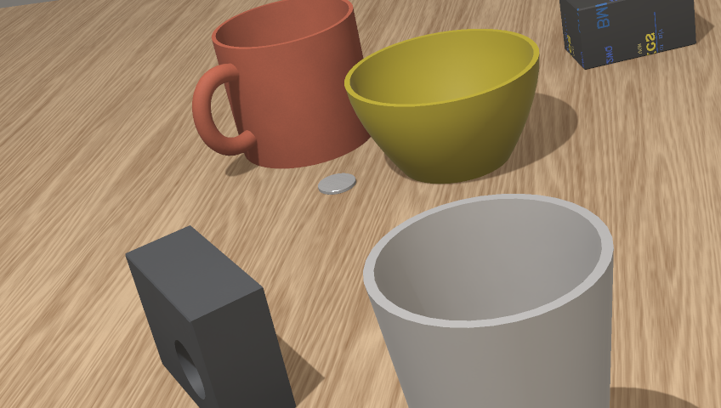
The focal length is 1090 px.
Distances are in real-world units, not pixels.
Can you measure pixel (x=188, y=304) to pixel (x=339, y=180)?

7.7 inches

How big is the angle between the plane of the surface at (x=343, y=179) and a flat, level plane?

0°

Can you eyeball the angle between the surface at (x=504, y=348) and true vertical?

6°

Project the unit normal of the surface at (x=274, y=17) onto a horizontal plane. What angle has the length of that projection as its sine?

90°

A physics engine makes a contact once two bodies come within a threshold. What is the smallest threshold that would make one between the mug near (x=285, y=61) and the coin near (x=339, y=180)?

0.9 inches

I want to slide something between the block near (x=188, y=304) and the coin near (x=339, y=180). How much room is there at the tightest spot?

4.8 inches

